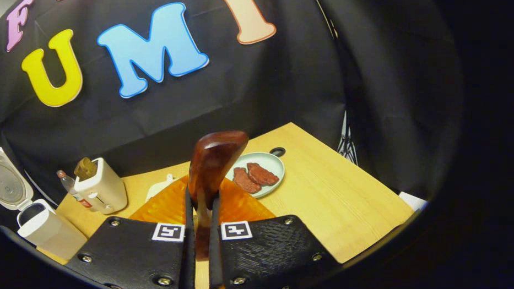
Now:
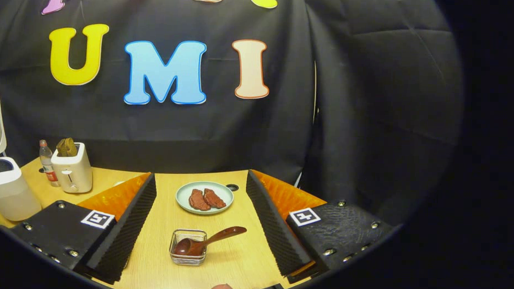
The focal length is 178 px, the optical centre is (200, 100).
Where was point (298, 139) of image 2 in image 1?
[329, 76]
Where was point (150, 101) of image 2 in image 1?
[148, 85]
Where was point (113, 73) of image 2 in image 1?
[98, 73]
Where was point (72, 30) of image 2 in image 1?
[39, 51]
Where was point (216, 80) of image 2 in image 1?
[211, 35]
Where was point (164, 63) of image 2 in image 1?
[146, 38]
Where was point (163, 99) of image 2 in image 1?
[161, 77]
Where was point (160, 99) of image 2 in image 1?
[158, 79]
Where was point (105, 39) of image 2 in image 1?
[74, 43]
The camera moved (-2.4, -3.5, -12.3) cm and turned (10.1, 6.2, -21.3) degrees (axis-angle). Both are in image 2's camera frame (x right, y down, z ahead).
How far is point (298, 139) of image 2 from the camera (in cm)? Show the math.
In image 1: (329, 76)
Lens distortion: too large to triangulate
Estimated depth ~ 77.8 cm
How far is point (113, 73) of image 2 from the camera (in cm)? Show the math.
In image 1: (98, 73)
Lens distortion: too large to triangulate
Estimated depth ~ 70.2 cm
